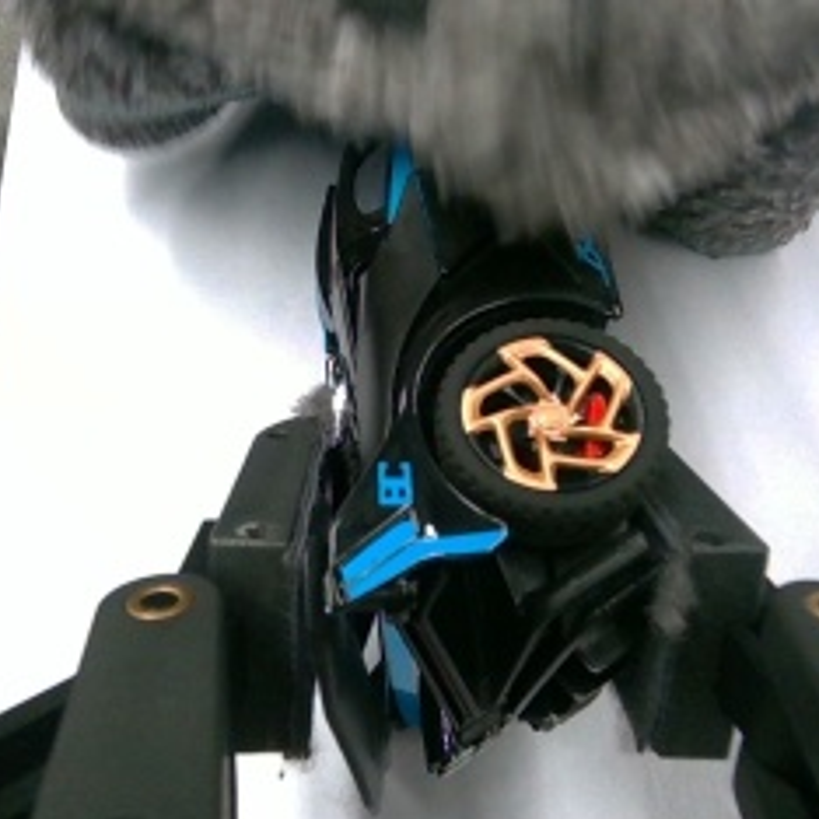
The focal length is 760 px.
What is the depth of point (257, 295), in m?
0.164
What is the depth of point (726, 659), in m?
0.066
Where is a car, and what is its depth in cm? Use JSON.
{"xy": [505, 407], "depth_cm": 6.4}
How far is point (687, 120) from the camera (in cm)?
8.4
